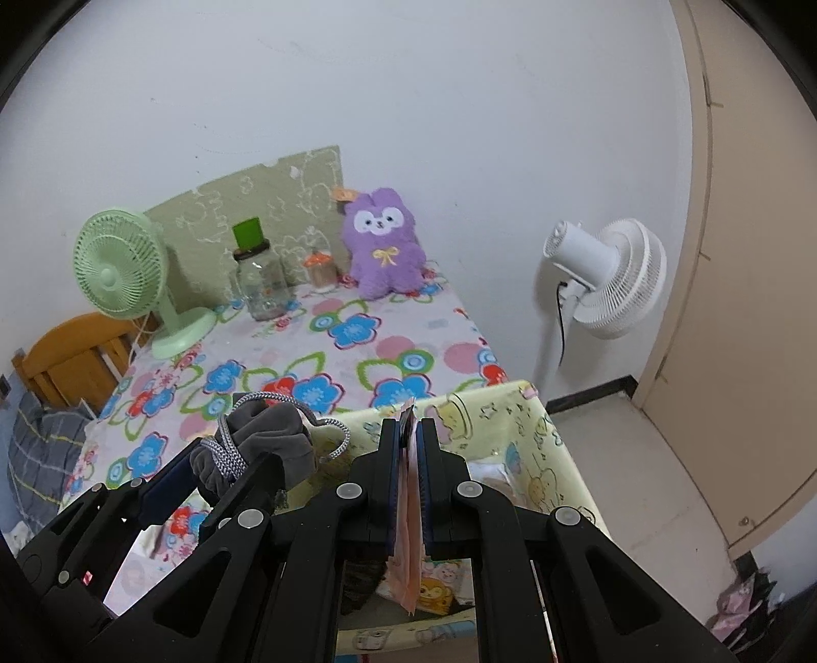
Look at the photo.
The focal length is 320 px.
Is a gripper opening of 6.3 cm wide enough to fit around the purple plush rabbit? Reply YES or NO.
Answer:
NO.
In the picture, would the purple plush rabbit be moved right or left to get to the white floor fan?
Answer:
right
